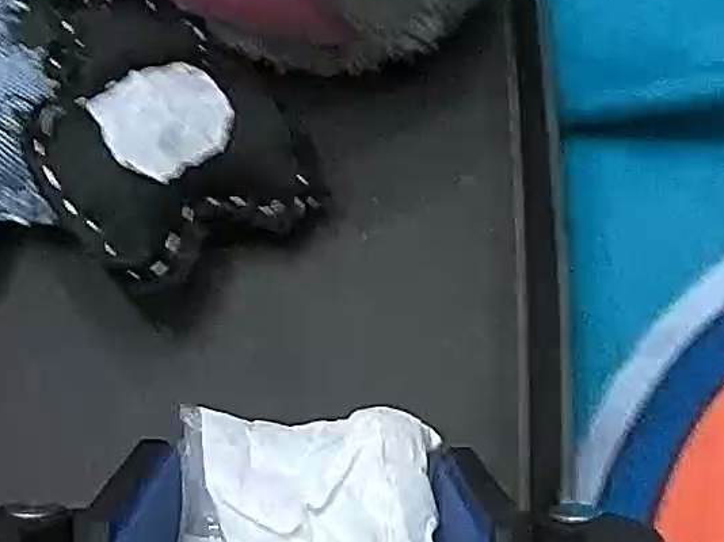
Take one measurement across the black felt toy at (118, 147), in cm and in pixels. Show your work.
Actual size: about 4.8 cm
Edge pixels: (48, 201), (235, 59)
Size in pixels = sqrt((235 - 48)^2 + (201 - 59)^2) = 235 px
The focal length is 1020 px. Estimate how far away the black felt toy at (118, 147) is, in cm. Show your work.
Distance = focal length * actual size / size in pixels = 1020 * 4.8 / 235 = 20.8 cm
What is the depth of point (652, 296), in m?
0.189
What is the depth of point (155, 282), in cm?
18.7
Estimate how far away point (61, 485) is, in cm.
17.7
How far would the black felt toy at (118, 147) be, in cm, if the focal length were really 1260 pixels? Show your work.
Distance = focal length * actual size / size in pixels = 1260 * 4.8 / 235 = 25.7 cm
